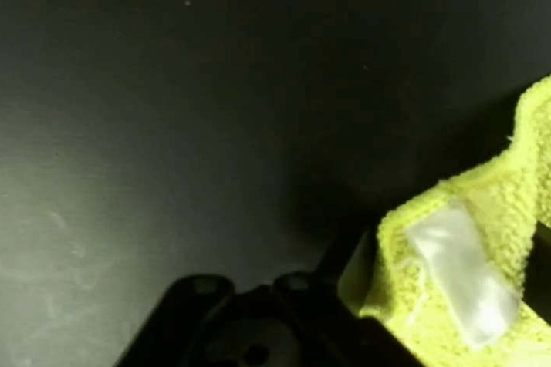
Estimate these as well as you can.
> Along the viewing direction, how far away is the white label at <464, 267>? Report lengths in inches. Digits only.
5.9
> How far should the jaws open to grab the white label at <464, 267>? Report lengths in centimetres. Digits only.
1.5
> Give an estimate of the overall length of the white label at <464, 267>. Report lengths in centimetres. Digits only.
3.7
